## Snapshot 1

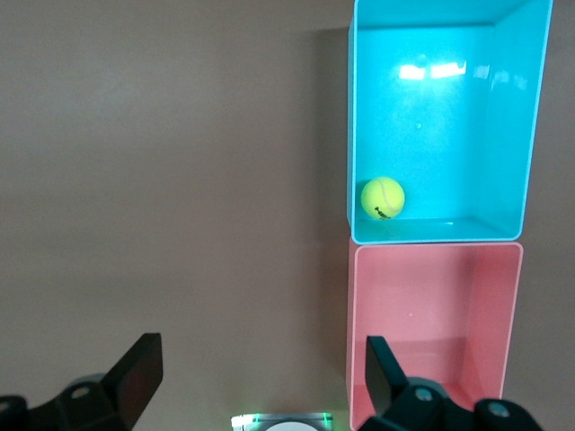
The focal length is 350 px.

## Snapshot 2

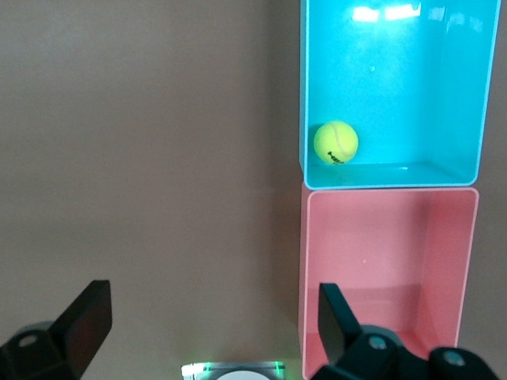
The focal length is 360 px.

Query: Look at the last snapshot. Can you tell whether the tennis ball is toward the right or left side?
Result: right
